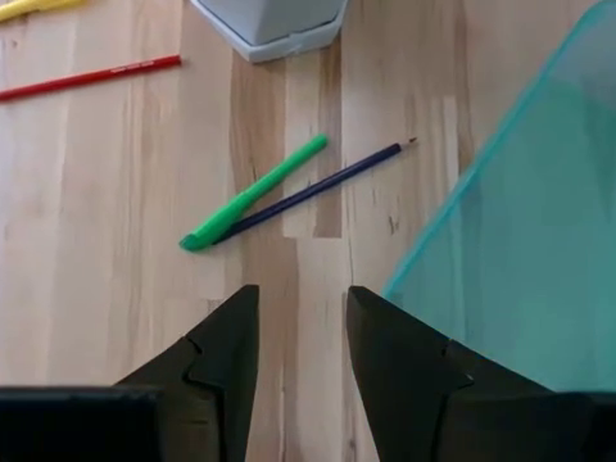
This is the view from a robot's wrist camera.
Query: If this photo were flipped horizontally, left to right, would the green pen located at (250, 196) be on the right or left side of the red pencil located at (80, 80)?
Result: Left
Query: Turn the picture upside down. Is the green pen located at (250, 196) now to the left or right of the red pencil located at (80, 80)?
Result: Left
